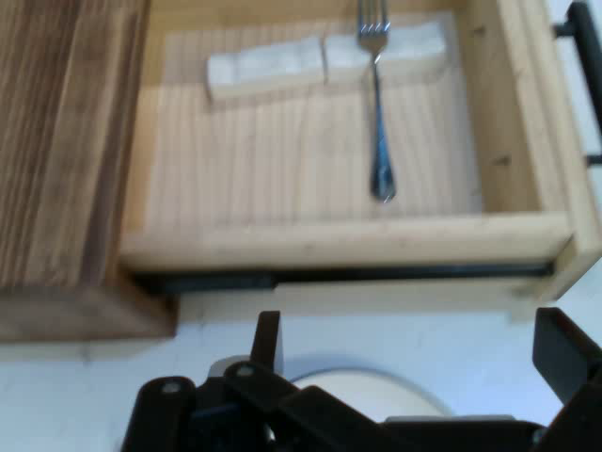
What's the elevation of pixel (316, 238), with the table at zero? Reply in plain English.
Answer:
It's 4.4 inches up.
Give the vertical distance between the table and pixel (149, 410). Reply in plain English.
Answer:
It's 12.7 inches up.
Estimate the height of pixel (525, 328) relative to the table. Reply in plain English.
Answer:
It's 0.0 inches up.
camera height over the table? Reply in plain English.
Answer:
The camera is at 17.1 inches.
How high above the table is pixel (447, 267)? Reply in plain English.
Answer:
Its height is 2.6 inches.
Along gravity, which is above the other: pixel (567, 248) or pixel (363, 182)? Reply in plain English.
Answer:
Pixel (567, 248) is higher.
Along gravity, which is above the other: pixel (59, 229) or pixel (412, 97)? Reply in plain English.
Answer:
It's pixel (59, 229).
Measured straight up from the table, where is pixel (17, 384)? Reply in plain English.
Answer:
It's 0.0 inches up.
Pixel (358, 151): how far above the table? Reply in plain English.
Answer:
It's 1.1 inches up.
